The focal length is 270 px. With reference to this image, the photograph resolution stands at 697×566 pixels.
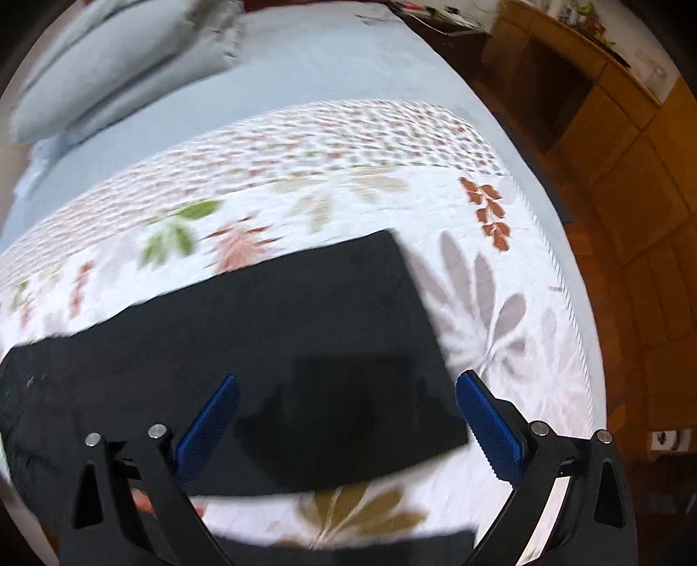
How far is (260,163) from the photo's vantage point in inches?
10.52

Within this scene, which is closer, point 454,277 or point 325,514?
point 325,514

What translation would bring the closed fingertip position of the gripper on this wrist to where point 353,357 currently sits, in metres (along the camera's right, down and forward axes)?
(0.003, 0.011, 0.072)

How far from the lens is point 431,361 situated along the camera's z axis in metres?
0.200

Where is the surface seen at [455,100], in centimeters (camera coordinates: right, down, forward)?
(18.2, -33.1, 33.6)

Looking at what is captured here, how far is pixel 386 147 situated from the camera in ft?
0.897

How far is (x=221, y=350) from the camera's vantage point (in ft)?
0.665

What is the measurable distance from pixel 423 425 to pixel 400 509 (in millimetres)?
76

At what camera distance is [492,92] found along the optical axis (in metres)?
1.006

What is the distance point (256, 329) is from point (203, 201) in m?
0.164

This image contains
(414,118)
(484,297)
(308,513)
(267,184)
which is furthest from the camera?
(414,118)

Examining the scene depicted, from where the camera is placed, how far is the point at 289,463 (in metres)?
0.174

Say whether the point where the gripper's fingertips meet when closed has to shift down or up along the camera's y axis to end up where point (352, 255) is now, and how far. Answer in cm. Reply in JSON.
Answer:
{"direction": "up", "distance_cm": 7.1}

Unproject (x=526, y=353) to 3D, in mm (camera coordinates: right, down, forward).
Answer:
(164, 53, 203)

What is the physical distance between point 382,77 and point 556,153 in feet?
3.594

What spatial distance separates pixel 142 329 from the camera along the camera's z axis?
0.209 m

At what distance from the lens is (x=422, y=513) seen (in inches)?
6.24

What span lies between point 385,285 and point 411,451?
136 mm

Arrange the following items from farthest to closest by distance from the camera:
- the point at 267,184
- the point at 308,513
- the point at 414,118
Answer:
the point at 414,118 > the point at 267,184 > the point at 308,513

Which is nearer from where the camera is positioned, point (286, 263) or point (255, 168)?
point (286, 263)

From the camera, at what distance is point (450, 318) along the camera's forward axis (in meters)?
0.207

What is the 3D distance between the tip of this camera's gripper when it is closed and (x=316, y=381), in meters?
0.076

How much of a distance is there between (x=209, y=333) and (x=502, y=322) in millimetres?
259

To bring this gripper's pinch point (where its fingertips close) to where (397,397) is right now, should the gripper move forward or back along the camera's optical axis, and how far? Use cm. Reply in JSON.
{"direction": "forward", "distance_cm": 6.2}

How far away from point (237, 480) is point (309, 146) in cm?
34.6

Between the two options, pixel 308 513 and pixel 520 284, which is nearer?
pixel 308 513

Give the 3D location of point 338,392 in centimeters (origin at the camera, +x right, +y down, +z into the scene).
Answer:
(-0.7, 7.3, 19.3)
